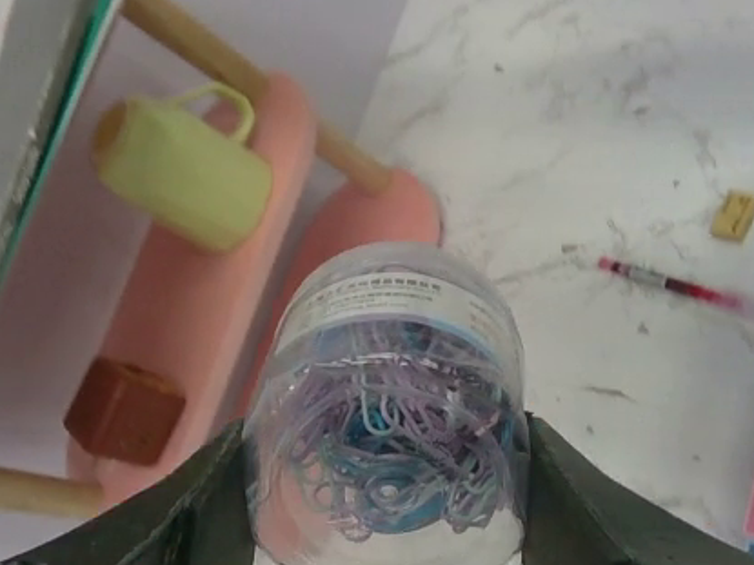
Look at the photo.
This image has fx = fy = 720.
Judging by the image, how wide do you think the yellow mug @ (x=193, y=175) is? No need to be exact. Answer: 12 cm.
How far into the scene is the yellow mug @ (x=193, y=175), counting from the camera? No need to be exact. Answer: 49 cm.
